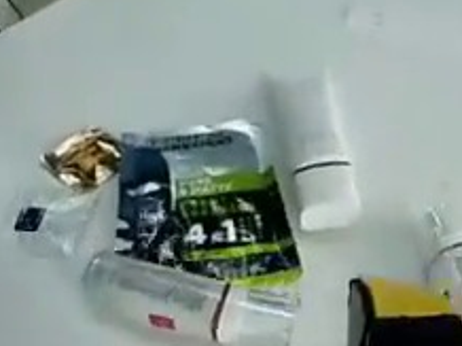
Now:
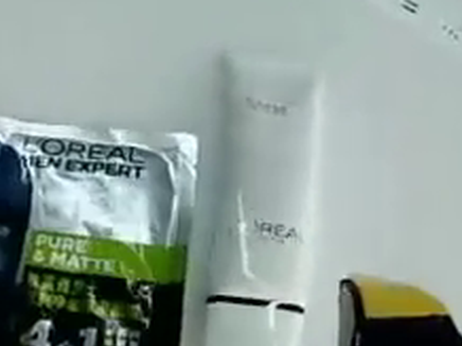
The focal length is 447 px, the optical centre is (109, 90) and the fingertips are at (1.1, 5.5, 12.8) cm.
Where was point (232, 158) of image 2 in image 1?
[283, 118]
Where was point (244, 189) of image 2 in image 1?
[295, 127]
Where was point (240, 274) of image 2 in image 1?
[307, 157]
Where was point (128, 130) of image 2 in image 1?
[215, 124]
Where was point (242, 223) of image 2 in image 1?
[299, 141]
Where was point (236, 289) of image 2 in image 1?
[307, 162]
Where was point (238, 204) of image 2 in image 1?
[294, 134]
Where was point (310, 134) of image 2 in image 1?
[327, 96]
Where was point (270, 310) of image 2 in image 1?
[331, 166]
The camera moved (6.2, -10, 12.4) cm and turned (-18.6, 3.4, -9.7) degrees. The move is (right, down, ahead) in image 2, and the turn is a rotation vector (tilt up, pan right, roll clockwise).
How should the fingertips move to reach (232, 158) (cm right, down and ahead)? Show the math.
In image 1: (283, 118)
Lens distortion: noticeable, but triangulation still works here
Corrected for the turn = (283, 118) rotated by (18.6, -3.4, 9.7) degrees = (262, -1)
Parallax in y = -1 - 158 = -159 px
Pixels from centre = -1 - 90 = -91 px
Depth = (focal length * move down - pixels from centre * move ahead) / parallax = (447 * (-10) - (-91) * 12.4) / (-159) = (-4470 - (-1128.4)) / (-159) = -3341.6 / (-159) = 21.0 cm
Right of the camera ~ 5.9 cm
Down from the camera ~ 3.3 cm
From the fingertips = (right, down, depth) - fingertips = (5.9, 3.3, 21.0) - (1.1, 5.5, 12.8) = (4.8, -2.2, 8.2) cm
Would closing now pinch that exact spot? no
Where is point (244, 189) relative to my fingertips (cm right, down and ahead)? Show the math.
In image 1: (295, 127)
Lens distortion: noticeable, but triangulation still works here
Corrected for the turn = (295, 127) rotated by (18.6, -3.4, 9.7) degrees = (271, 10)
Parallax in y = 10 - 189 = -179 px
Pixels from centre = 10 - 90 = -80 px
Depth = (focal length * move down - pixels from centre * move ahead) / parallax = (447 * (-10) - (-80) * 12.4) / (-179) = (-4470 - (-992)) / (-179) = -3478 / (-179) = 19.4 cm
Right of the camera ~ 6.2 cm
Down from the camera ~ 4.5 cm
From the fingertips = (right, down, depth) - fingertips = (6.2, 4.5, 19.4) - (1.1, 5.5, 12.8) = (5.1, -1.0, 6.6) cm
Would closing now pinch that exact spot? no
